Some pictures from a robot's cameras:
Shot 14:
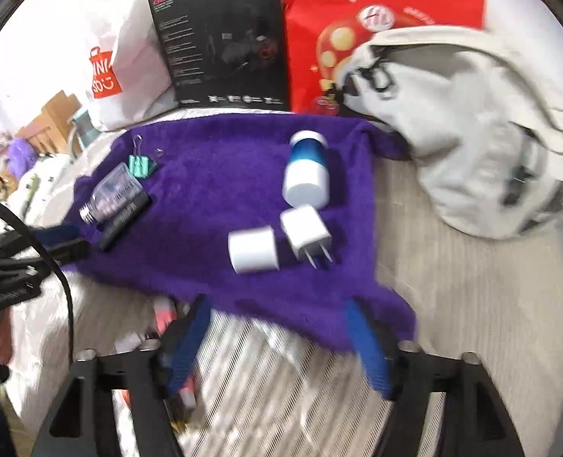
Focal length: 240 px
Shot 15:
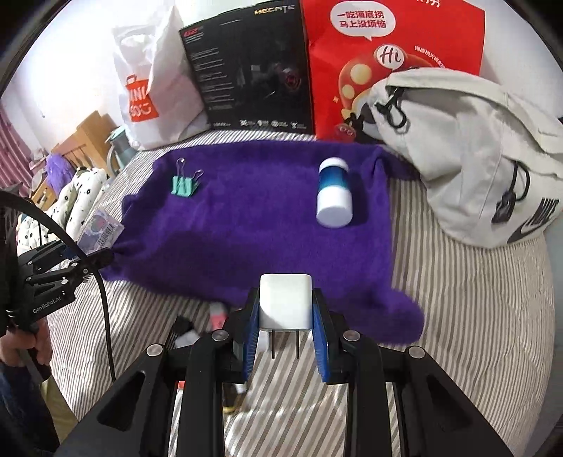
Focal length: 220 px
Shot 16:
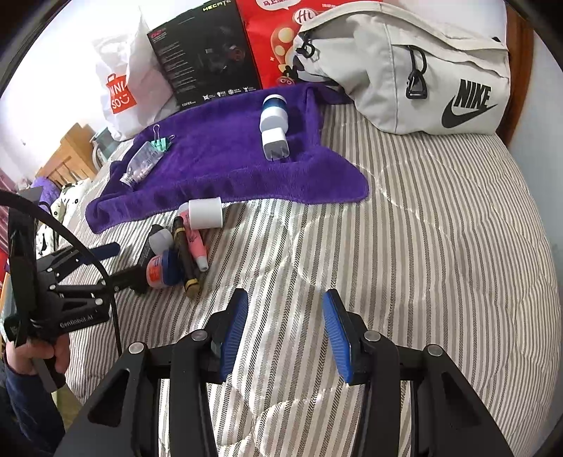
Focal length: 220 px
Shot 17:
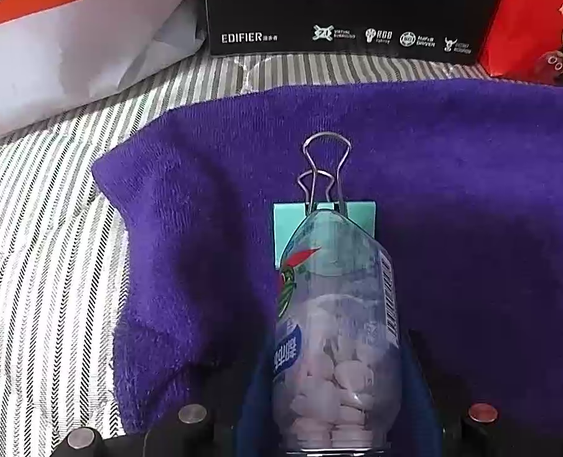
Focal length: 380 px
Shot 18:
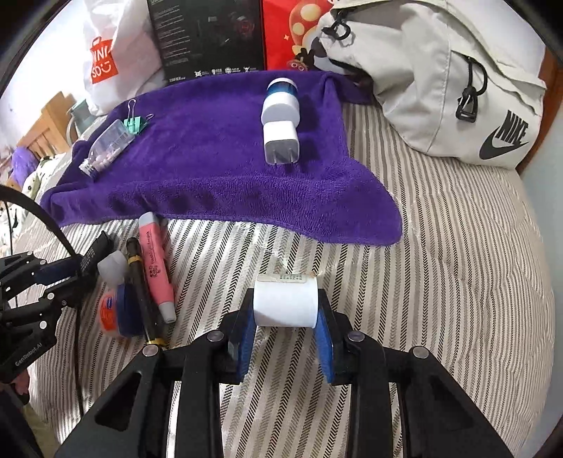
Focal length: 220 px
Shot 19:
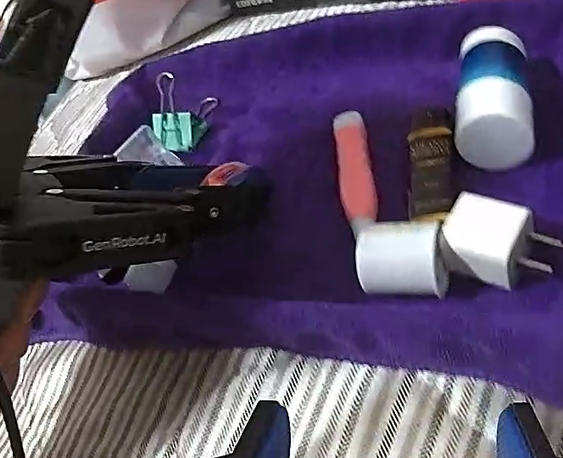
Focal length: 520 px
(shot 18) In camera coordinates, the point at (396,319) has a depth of 0.117m.
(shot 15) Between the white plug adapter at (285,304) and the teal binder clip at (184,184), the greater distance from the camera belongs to the teal binder clip.
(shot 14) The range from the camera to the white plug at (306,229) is 0.165m.
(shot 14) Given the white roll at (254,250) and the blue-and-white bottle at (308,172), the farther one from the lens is the blue-and-white bottle.
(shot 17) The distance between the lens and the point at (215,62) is 0.254m.
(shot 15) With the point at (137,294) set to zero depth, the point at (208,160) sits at 0.082m.
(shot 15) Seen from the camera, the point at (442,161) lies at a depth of 0.159m.
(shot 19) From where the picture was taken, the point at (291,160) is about 0.294m away.
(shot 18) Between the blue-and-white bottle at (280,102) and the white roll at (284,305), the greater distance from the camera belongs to the blue-and-white bottle.
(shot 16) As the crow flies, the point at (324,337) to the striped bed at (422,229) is 0.127m.
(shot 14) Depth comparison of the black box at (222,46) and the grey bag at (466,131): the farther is the black box.
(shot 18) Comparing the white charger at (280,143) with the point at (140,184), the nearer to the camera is the point at (140,184).
